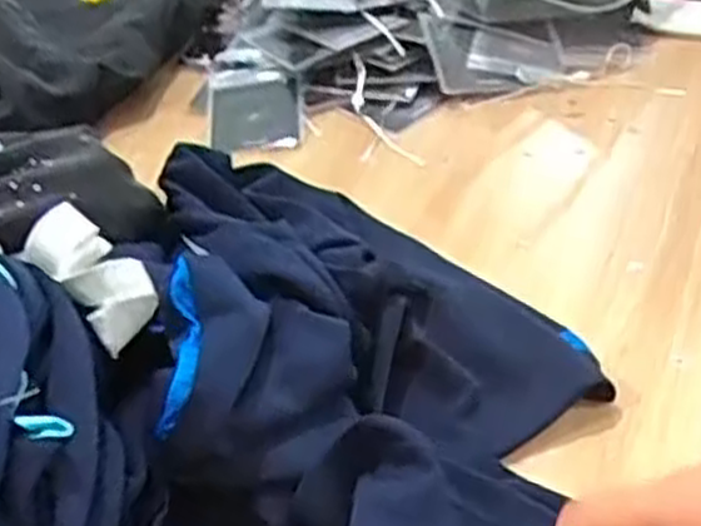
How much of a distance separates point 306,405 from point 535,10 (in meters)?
0.521

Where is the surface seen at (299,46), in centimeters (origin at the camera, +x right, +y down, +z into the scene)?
(-4.8, -20.6, 89.1)

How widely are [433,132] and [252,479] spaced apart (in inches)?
16.46

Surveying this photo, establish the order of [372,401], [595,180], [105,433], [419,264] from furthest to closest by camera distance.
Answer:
[595,180] > [419,264] > [372,401] > [105,433]

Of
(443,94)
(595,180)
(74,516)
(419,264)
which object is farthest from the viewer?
(443,94)

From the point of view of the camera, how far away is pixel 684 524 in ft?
0.960

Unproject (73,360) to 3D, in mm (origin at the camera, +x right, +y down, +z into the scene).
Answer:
(-137, 48, 463)

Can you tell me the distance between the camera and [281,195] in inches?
25.88

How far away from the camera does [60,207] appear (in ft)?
1.774

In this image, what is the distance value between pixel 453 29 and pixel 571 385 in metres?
0.440

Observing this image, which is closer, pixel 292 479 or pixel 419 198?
pixel 292 479

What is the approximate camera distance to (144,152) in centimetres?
86.7

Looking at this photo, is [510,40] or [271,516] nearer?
[271,516]

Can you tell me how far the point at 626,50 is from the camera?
85.8 cm

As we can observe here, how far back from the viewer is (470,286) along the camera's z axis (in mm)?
631

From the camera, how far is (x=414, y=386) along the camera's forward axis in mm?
561

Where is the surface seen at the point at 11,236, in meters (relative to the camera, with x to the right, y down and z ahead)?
(-0.192, -0.015, 0.535)

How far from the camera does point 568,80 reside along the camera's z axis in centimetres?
84.4

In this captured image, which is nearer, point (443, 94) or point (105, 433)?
point (105, 433)

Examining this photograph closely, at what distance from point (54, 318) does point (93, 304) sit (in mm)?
29

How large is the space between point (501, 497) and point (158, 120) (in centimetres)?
52.6

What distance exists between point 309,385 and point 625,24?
0.579m

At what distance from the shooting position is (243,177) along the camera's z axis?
67.5 centimetres
